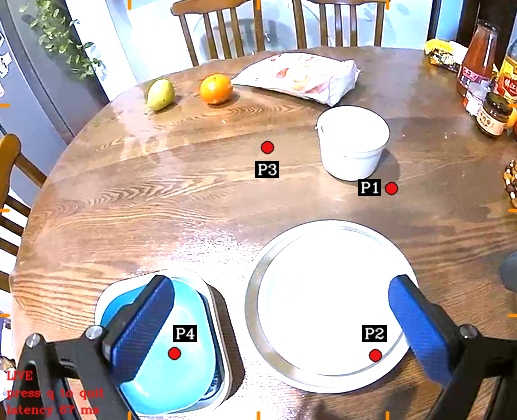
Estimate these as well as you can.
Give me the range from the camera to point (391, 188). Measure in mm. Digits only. 291
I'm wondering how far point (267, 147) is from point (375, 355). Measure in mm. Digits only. 299
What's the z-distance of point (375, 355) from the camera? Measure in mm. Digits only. 152
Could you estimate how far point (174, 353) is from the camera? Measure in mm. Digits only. 215
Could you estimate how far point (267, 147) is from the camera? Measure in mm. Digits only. 364
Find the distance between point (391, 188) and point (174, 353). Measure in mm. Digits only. 311
